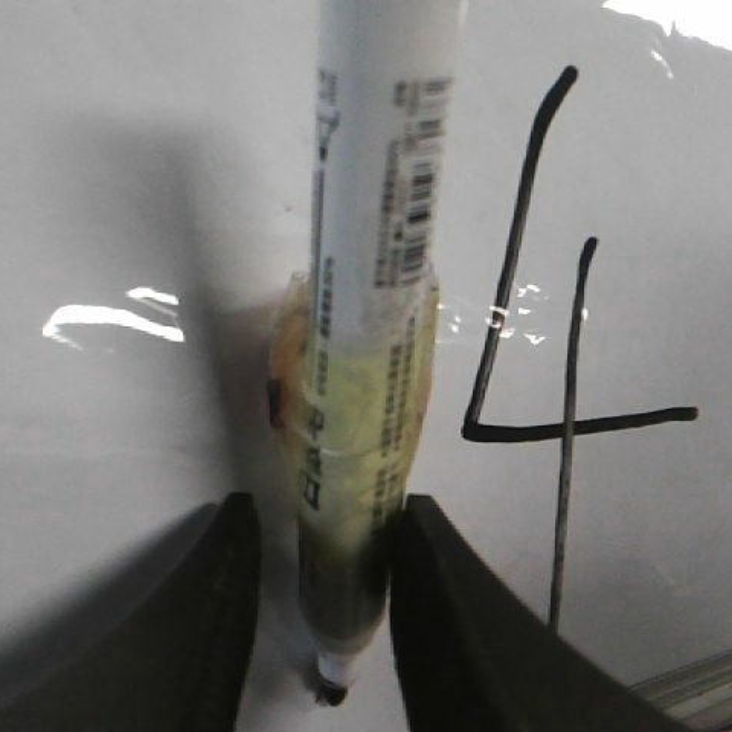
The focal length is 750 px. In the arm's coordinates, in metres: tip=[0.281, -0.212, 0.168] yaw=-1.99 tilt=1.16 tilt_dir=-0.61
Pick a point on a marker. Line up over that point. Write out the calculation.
Marker: at (371, 305)
Spot straight below the gripper: (330, 549)
Gap right in the picture ~ -0.016 m (measured in the arm's xy plane; from this camera angle, the point appears right of the landing spot)
Gap up in the picture ~ 0.006 m
Picture right, in the arm's axes = (cos(yaw), sin(yaw)) = (cos(-1.99), sin(-1.99)) = (-0.407, -0.913)
Picture up, in the arm's axes = (-sin(yaw), cos(yaw)) = (0.913, -0.407)
Move = gap right * picture right + gap up * picture up = -0.016 * (-0.407, -0.913) + 0.006 * (0.913, -0.407) = (0.012, 0.012) m
Goal = tip + move = (0.281, -0.212) + (0.012, 0.012) = (0.293, -0.200) m
Length of the move = sqrt(0.012**2 + 0.012**2) = 0.017 m
Lined up before moving (within 0.02 m)? 0.017 < 0.02, so yes
